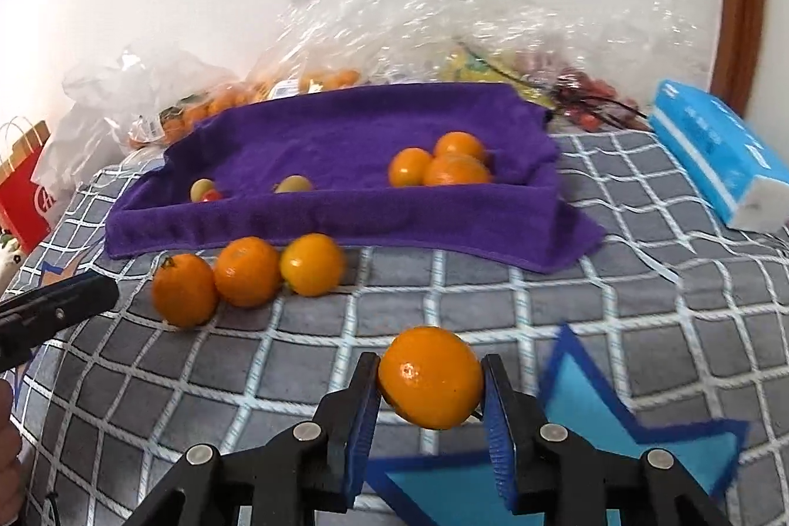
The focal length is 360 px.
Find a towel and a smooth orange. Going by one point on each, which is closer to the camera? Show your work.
Towel: at (340, 138), depth ≈ 32.3 cm
Smooth orange: at (428, 371), depth ≈ 10.1 cm
Compare the depths: 10.1 < 32.3
Closer: smooth orange
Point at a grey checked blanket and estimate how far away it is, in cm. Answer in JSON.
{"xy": [702, 319], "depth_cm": 14.6}
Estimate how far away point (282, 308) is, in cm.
18.5
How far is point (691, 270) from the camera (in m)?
0.16
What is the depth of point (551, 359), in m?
0.15
